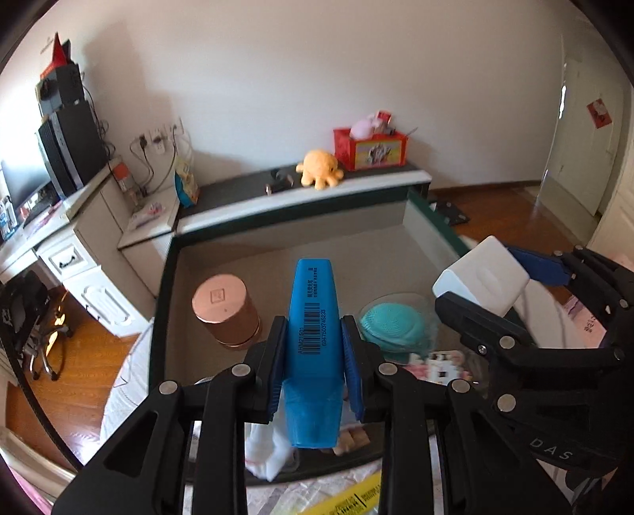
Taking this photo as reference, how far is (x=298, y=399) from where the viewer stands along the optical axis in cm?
8.5

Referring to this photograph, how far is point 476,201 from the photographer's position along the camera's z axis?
1.612 metres

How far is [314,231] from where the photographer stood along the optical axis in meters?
0.278

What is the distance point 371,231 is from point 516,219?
2.011 metres

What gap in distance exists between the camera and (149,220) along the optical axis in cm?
88.3

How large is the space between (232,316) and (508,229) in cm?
197.7

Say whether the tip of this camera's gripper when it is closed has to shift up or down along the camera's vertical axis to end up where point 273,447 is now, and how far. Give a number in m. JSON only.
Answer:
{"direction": "down", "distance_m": 0.049}

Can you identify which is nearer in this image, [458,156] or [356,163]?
[356,163]

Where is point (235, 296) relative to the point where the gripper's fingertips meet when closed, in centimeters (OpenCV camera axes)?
(-5.9, -0.7, 5.0)

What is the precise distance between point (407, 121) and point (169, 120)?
129.1 cm

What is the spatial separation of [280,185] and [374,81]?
2.528ft

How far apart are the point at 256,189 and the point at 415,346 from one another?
3.299ft

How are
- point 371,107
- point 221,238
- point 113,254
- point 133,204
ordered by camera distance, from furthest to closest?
point 371,107 > point 133,204 > point 113,254 > point 221,238

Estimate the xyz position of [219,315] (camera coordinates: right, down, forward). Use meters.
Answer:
(-0.068, 0.041, 0.170)

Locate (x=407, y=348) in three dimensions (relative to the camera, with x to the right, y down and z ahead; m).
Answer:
(0.076, 0.069, 0.172)

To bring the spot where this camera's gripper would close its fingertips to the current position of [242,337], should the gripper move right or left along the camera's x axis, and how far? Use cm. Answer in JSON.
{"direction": "left", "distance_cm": 5.7}

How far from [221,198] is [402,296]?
1.010 metres

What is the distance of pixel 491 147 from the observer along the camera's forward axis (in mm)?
1440

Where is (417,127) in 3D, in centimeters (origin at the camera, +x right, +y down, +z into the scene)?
(64.9, -81.3, 123.2)

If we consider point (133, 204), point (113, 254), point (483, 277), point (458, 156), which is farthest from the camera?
point (458, 156)

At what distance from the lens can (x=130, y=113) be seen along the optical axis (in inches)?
29.69

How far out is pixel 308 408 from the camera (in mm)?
83

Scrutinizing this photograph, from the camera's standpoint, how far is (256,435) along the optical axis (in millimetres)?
86

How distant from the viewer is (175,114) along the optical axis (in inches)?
33.75

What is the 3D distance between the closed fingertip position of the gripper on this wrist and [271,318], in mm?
103

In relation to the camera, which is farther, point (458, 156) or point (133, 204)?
point (458, 156)
